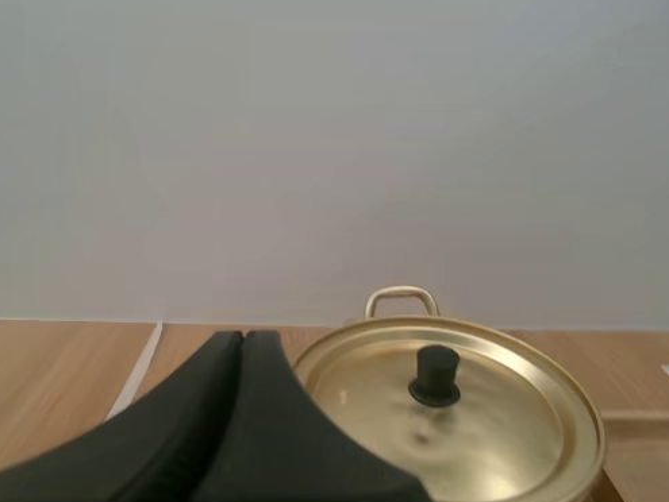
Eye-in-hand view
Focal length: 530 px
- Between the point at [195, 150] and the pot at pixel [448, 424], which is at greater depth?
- the point at [195, 150]
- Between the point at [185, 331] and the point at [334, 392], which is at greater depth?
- the point at [185, 331]
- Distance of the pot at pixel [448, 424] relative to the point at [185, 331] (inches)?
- ~11.8 inches
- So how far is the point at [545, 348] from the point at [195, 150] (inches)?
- ~14.4 inches
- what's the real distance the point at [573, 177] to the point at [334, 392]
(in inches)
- ~11.8 inches
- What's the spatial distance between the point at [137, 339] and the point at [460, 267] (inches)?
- ~12.1 inches
